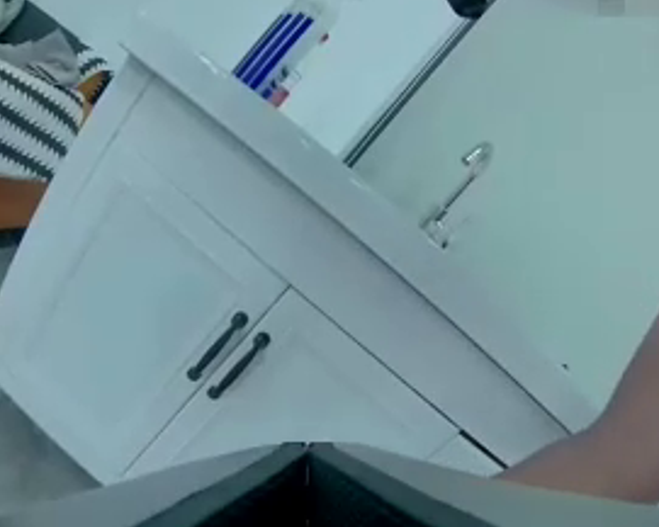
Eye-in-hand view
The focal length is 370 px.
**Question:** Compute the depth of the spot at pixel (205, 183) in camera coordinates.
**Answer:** It's roughly 0.401 m from the lens.

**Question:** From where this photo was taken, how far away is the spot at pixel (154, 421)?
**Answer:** Looks like 0.468 m.

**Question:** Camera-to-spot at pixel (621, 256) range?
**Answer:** Roughly 0.995 m.

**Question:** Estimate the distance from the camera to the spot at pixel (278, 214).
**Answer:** Estimated at 0.406 m.

